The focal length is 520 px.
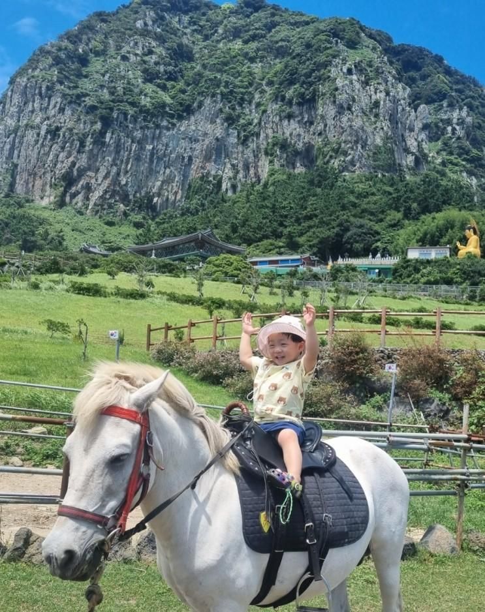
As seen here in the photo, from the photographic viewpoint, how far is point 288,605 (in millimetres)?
4043

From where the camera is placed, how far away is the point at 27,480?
7.19 meters

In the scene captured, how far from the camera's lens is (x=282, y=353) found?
2.66 m

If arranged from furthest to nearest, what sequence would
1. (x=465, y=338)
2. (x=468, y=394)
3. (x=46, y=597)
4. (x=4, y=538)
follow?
(x=465, y=338) → (x=468, y=394) → (x=4, y=538) → (x=46, y=597)

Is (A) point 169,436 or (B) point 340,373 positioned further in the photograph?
(B) point 340,373

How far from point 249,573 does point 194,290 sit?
32285 mm

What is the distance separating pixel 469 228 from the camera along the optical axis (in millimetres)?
63906

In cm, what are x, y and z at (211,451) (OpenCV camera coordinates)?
(-14, 63, 224)

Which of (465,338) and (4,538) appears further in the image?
(465,338)

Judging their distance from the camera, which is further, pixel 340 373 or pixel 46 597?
pixel 340 373

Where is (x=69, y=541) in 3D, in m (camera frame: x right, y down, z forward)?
(-0.57, 0.77, 1.70)

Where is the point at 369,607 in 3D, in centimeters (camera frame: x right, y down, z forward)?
(100, 237, 408)

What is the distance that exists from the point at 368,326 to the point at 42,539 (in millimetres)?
18424

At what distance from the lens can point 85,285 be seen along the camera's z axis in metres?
28.1

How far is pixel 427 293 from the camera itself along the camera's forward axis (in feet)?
136

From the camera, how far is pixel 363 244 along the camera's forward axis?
240 ft

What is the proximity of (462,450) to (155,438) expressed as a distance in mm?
5202

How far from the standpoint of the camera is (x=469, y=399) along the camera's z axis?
12.2 meters

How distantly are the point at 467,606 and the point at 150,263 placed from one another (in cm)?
4333

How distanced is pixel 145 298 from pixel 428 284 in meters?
28.4

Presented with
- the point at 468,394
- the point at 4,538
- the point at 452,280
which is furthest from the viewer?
the point at 452,280

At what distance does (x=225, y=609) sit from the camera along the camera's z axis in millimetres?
2055

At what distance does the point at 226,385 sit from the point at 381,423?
5.67 metres
